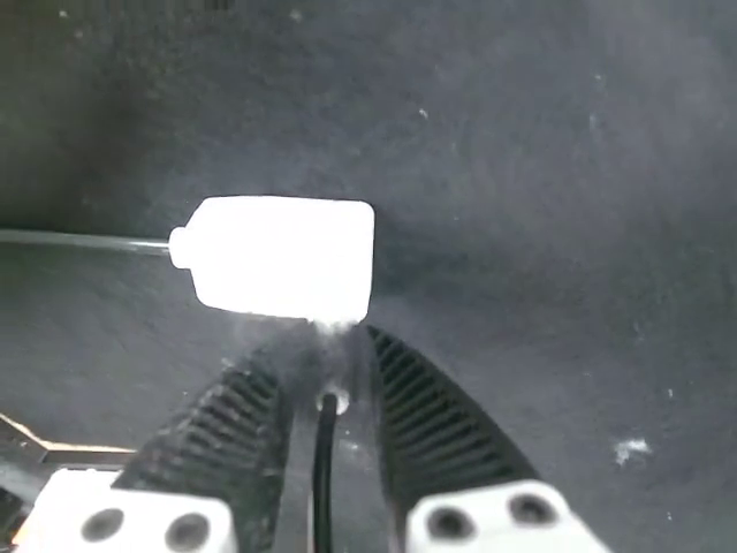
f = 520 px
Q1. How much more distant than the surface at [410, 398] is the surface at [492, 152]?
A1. 0.026 meters

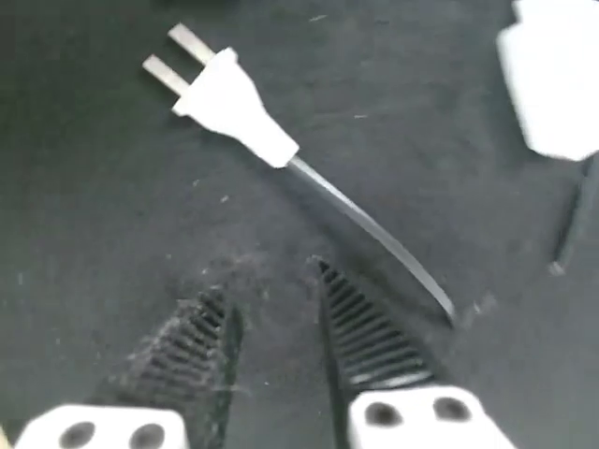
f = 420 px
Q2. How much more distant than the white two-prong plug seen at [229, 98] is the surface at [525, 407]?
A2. 0.092 meters

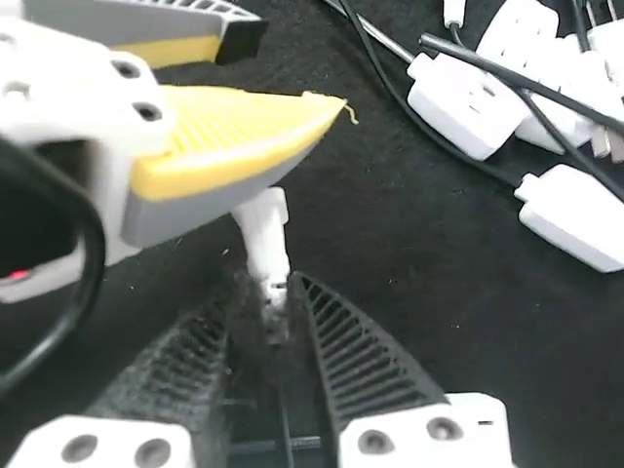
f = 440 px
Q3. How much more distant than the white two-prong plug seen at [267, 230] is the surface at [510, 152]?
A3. 0.093 meters

